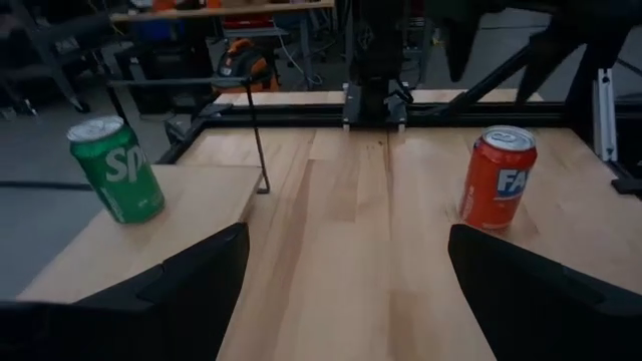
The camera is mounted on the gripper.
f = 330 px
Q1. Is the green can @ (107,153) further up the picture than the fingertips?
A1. yes

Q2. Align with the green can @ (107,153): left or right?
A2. left

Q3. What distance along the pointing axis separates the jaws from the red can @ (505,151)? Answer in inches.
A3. 9.5 inches

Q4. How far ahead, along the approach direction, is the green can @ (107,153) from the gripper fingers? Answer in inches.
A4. 9.2 inches

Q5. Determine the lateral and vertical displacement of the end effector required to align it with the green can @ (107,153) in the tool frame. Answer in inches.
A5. left: 9.4 inches, down: 1.2 inches

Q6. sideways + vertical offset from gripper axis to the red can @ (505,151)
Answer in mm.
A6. right: 184 millimeters, down: 31 millimeters

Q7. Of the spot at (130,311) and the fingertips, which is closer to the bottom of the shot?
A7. the spot at (130,311)

